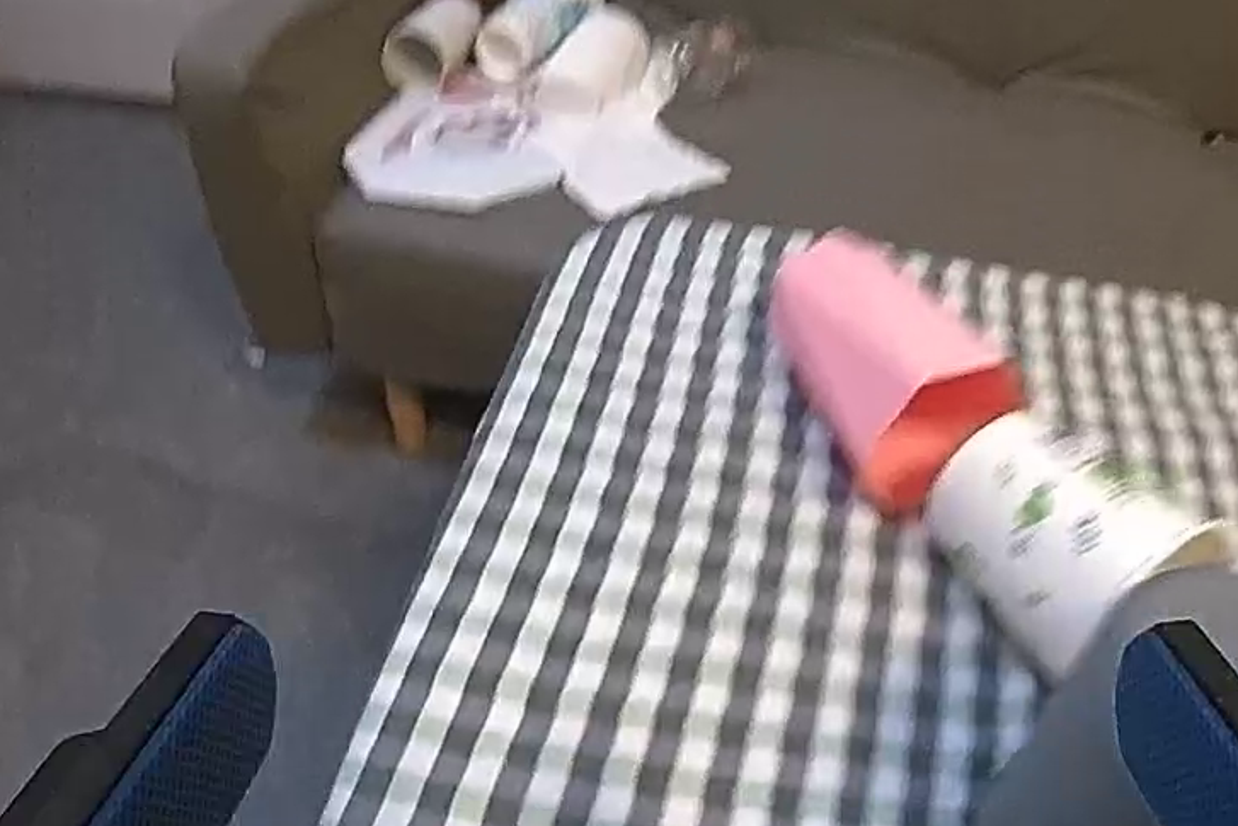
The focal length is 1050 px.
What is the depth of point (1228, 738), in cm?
8.5
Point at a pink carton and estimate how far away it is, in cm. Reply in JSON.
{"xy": [898, 375], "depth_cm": 33.2}
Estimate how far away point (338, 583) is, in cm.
91.0
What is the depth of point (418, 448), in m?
1.024
